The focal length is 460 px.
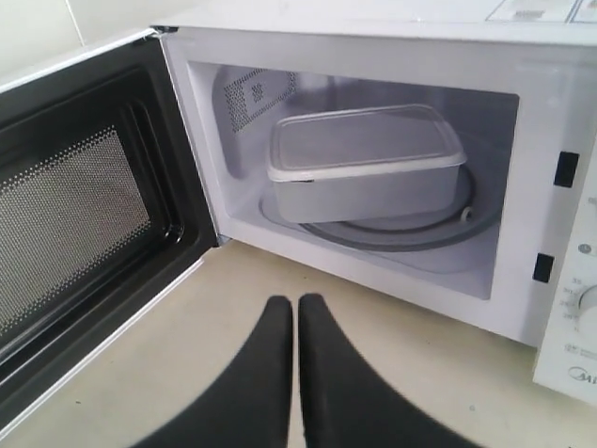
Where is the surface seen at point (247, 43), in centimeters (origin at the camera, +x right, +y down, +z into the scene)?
(-4.0, -14.0, 35.6)

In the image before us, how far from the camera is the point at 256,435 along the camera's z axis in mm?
62

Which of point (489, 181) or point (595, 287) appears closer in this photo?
point (595, 287)

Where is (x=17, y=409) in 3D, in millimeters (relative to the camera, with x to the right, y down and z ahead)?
(-231, 152, 389)

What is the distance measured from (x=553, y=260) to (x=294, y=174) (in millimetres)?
214

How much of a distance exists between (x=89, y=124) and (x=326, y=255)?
24.0 cm

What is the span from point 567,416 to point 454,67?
26.7cm

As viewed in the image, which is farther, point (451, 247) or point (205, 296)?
point (205, 296)

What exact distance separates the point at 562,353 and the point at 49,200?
1.296ft

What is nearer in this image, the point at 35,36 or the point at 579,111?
the point at 579,111

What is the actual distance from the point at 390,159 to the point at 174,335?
26.5 centimetres

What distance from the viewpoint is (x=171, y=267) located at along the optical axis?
0.489 meters

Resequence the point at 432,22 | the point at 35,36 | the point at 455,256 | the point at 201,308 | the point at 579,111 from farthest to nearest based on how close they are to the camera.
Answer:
the point at 35,36, the point at 201,308, the point at 455,256, the point at 432,22, the point at 579,111

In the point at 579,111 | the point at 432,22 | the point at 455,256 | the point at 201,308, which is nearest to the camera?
the point at 579,111

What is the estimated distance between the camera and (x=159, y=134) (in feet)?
1.405

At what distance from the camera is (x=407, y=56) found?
0.291 metres

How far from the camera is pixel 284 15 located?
36.5cm

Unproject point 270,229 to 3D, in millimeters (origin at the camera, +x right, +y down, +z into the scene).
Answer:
(-30, 5, 486)

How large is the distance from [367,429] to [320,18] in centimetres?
33.4

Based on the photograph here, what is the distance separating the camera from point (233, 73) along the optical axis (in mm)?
500

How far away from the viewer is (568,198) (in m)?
0.282

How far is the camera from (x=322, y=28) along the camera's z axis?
31.9cm

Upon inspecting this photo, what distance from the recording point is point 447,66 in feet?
0.920
